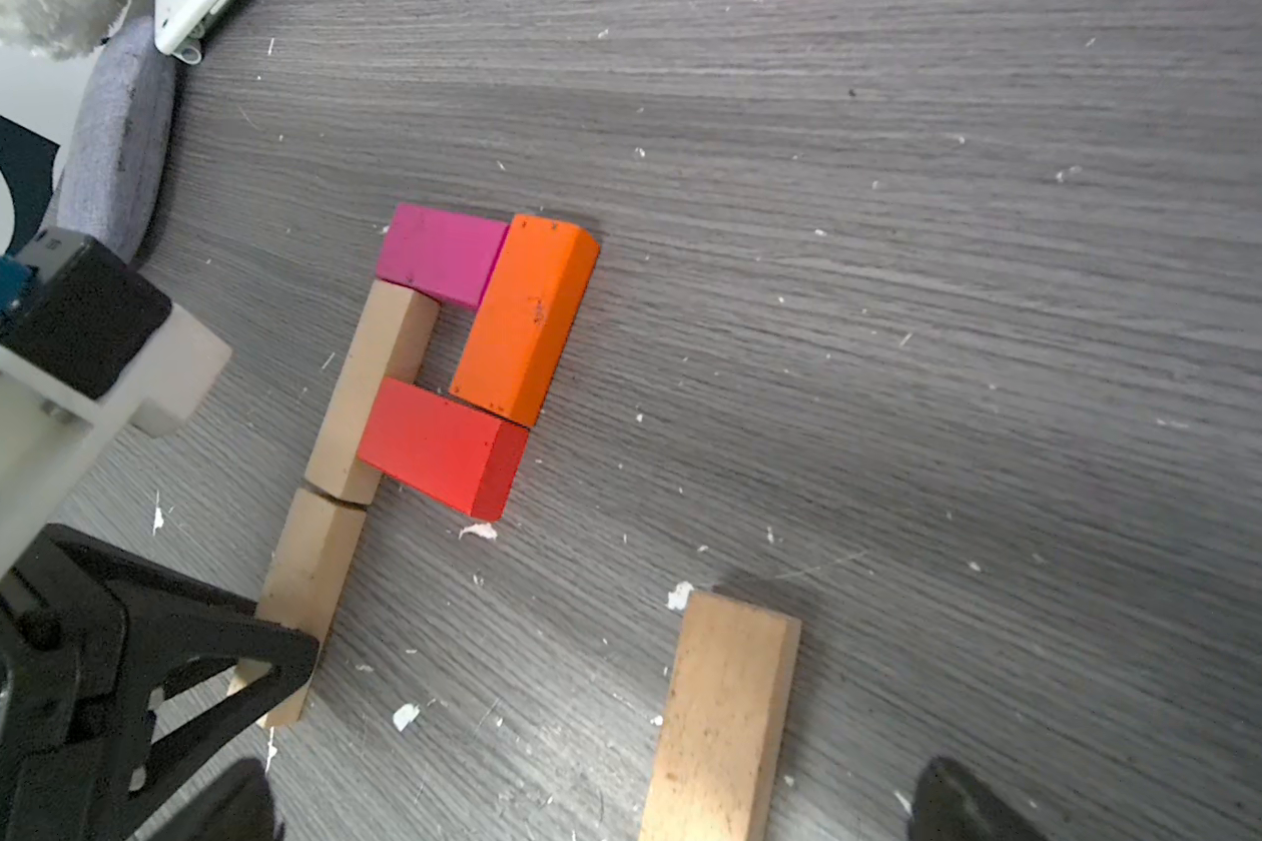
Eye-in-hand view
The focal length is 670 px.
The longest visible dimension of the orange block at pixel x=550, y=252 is 59 millimeters.
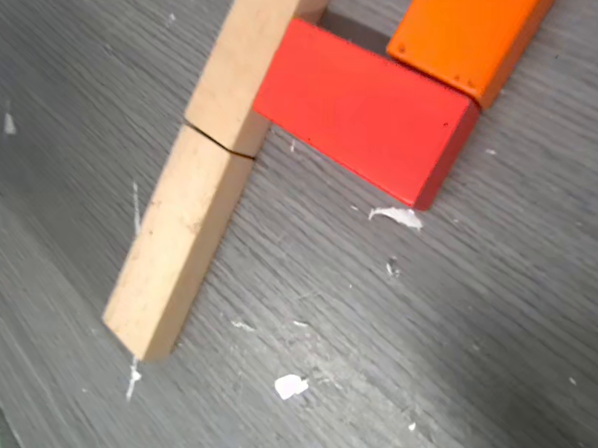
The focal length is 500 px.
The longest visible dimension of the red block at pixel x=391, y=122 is 62 millimeters.
